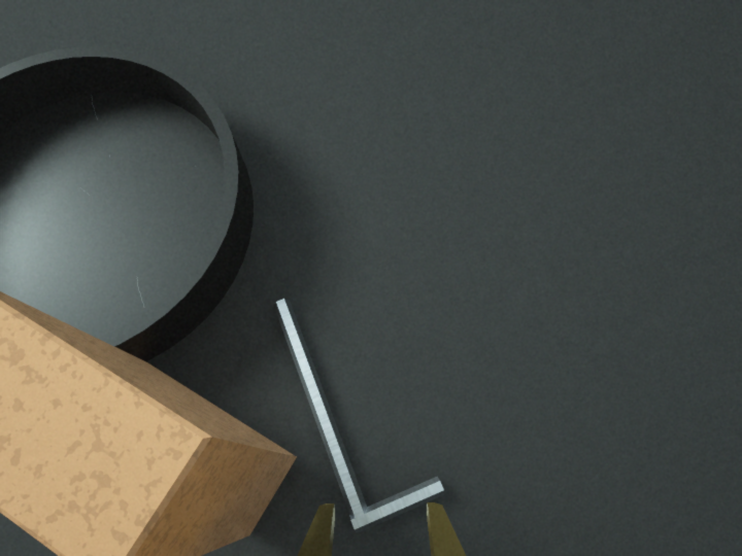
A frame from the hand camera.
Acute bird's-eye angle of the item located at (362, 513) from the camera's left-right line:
68 deg
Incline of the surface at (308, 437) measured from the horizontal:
0 deg
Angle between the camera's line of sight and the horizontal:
70 deg
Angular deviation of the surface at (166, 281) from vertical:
90 deg
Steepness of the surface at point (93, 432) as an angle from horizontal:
0 deg
